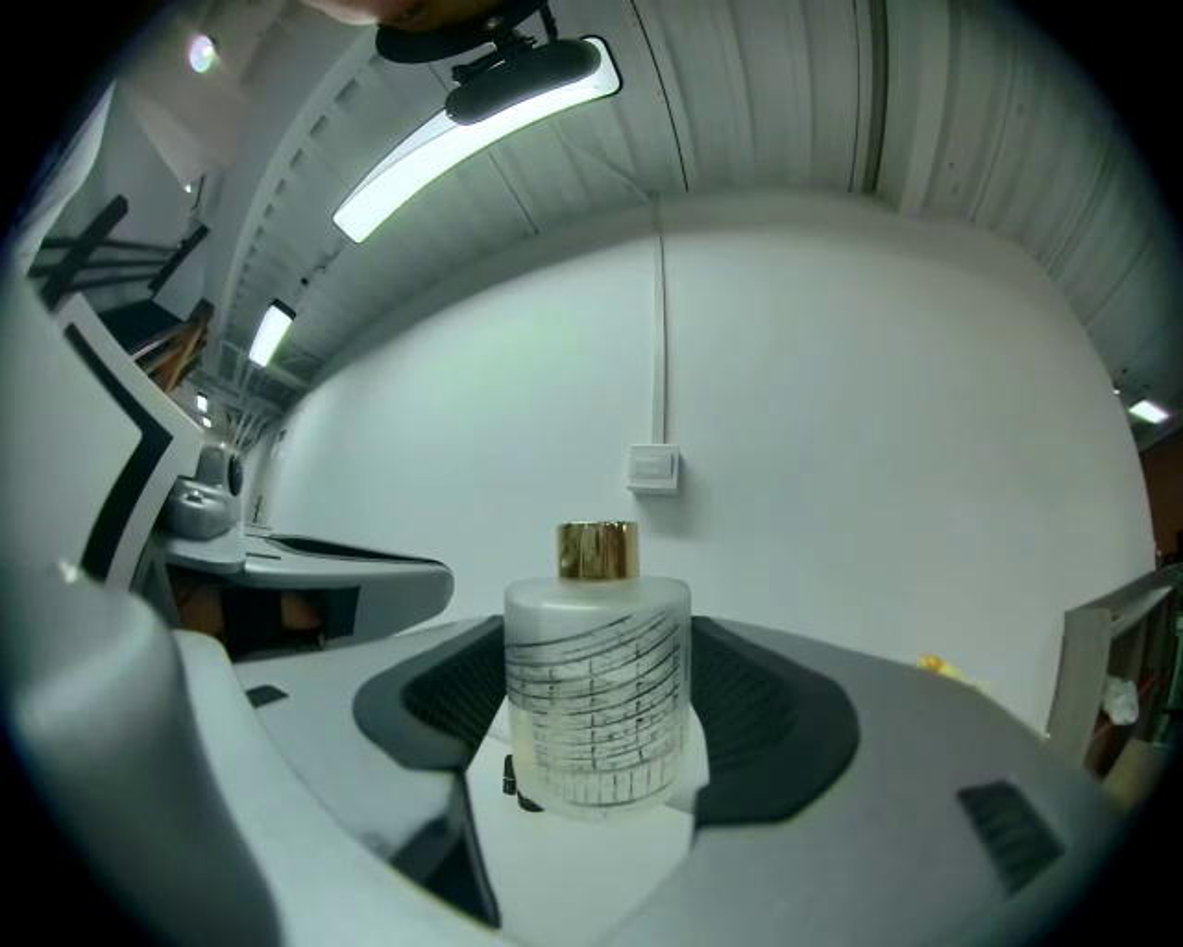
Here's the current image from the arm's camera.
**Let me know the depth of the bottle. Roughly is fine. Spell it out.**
Sixty-four millimetres.

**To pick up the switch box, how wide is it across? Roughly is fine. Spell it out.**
Eighty-eight millimetres.

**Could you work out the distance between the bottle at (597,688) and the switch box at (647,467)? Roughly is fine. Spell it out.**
Four hundred forty-three millimetres.

